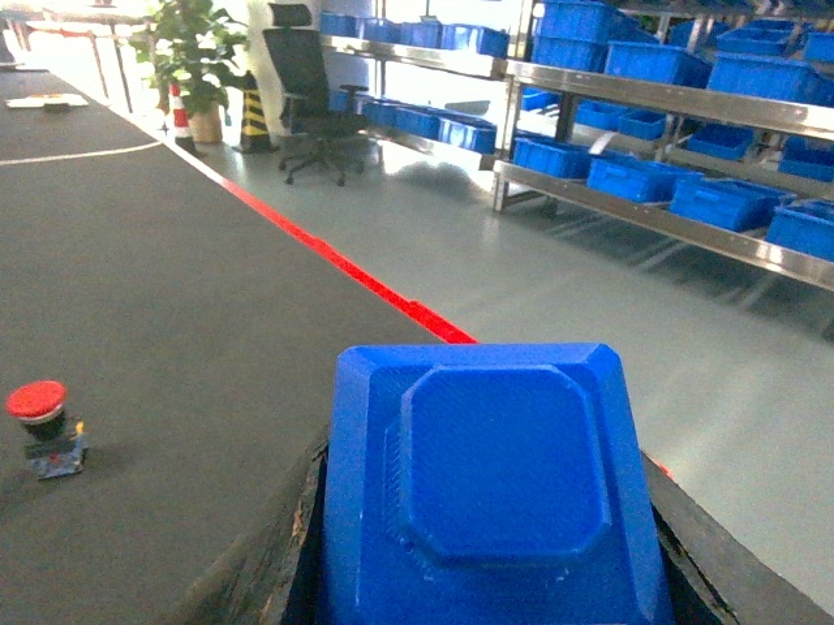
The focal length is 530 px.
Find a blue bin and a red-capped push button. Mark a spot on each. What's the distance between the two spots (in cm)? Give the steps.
Blue bin: at (485, 469), depth ≈ 6.5 cm
Red-capped push button: at (35, 402), depth ≈ 40.1 cm
Gap in the image plane ≈ 31.0 cm
Depth gap = 40.1 − 6.5 = 33.6 cm
Distance = √(gap in the image plane² + depth gap²) = √(31.0² + 33.6²) = 45.7 cm
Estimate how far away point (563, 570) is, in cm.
6.3
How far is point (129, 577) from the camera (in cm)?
36.8
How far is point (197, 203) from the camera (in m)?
1.02
